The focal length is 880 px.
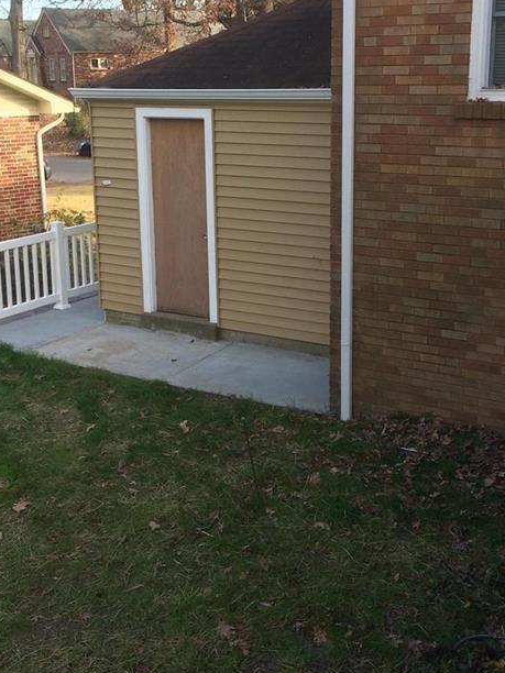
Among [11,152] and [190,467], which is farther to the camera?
[11,152]

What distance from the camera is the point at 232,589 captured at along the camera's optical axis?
496 centimetres

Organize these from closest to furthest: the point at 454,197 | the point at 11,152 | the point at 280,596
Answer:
the point at 280,596, the point at 454,197, the point at 11,152

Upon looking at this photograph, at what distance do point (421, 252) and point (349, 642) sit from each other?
3.06m

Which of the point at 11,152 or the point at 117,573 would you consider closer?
the point at 117,573

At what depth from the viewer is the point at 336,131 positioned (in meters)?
6.65

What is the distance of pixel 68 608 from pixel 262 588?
1091 mm

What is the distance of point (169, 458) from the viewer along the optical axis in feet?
21.7

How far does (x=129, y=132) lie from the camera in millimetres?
9734

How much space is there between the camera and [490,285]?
623 cm

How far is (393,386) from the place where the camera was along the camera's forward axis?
22.5ft

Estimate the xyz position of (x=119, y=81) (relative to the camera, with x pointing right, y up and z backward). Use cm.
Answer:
(-149, 285, -982)

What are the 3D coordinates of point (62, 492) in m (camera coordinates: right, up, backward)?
(-1.35, -1.11, -6.24)

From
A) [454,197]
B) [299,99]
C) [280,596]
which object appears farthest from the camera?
[299,99]

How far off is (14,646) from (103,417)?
9.76ft

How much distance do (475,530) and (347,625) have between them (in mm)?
1185

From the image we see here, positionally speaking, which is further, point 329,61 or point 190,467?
point 329,61

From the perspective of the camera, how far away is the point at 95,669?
4408 millimetres

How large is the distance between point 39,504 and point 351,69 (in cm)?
384

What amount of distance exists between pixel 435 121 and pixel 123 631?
13.0 ft

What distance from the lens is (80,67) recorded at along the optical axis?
5036 centimetres

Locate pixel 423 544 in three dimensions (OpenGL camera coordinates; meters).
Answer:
(1.02, -1.25, -5.26)

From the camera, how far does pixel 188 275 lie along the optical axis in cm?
975
